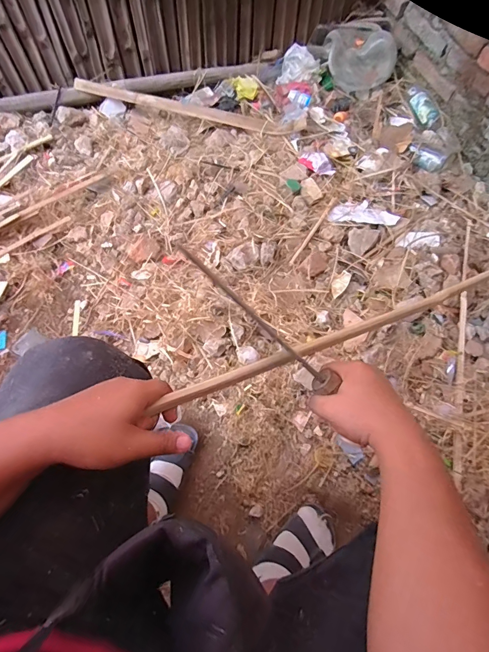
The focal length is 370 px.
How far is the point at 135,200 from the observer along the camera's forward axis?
1.04m

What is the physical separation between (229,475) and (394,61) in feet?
4.50

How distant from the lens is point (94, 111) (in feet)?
3.82

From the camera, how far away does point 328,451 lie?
0.76 meters

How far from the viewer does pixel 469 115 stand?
1087mm

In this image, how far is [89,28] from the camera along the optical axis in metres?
1.04

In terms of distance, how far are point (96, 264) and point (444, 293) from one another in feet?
2.67

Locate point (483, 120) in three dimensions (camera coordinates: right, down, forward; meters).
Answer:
(0.683, -0.588, 1.055)

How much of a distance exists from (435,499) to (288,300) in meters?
0.62

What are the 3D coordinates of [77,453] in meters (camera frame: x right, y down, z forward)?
(-0.138, 0.106, 0.305)

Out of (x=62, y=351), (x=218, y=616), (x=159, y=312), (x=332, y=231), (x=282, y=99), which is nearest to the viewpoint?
(x=218, y=616)

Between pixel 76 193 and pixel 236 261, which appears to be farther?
pixel 76 193

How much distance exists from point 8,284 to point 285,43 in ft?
3.94

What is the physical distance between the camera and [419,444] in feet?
1.08

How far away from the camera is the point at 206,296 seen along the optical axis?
878mm

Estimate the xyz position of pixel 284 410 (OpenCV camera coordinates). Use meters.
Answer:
(0.086, 0.183, 0.798)

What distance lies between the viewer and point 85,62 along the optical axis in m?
1.11

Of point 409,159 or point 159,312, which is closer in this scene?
point 159,312

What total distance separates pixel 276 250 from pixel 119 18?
817 millimetres

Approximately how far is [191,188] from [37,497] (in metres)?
0.89

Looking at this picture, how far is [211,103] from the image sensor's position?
122.1cm

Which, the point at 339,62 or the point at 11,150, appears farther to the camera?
the point at 339,62

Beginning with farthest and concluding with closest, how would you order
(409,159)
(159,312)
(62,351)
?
(409,159)
(159,312)
(62,351)
